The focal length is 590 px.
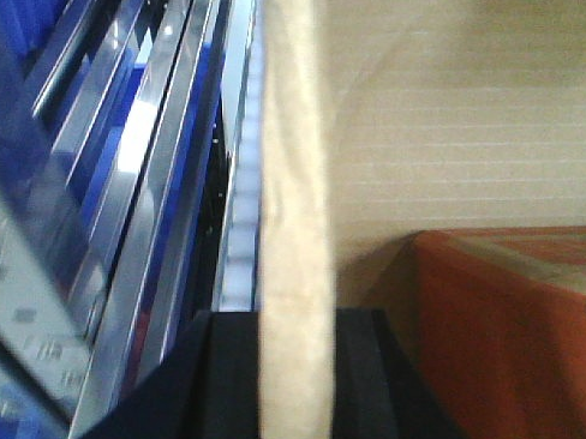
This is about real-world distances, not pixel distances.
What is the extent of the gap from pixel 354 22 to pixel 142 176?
303mm

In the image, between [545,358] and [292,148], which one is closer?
[292,148]

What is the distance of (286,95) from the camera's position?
2.85 inches

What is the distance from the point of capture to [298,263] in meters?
0.07

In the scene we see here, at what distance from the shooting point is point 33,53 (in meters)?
0.62

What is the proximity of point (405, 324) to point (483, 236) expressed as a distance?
0.192 ft

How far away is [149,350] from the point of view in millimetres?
430

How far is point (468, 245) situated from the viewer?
21.2 centimetres

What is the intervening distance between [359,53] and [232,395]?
0.20 meters

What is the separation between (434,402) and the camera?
88mm

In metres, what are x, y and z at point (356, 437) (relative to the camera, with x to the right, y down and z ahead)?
(0.008, 0.028, 0.081)

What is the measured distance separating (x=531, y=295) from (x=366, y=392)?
90 millimetres

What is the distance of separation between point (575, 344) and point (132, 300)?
0.35 m

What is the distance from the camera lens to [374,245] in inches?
10.16

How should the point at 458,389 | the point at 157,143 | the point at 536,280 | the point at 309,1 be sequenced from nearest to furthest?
the point at 309,1 < the point at 536,280 < the point at 458,389 < the point at 157,143

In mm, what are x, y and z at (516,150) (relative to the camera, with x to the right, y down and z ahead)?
(97, -30, 260)

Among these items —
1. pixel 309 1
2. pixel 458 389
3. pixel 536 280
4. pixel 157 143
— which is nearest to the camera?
pixel 309 1

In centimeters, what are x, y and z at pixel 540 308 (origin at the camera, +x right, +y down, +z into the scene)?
(6.4, 2.3, 15.9)

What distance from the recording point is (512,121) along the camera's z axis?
259mm

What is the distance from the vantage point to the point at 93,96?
63.4 centimetres

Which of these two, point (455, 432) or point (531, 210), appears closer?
point (455, 432)

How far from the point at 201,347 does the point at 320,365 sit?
0.03 metres

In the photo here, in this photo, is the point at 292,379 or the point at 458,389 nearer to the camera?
the point at 292,379
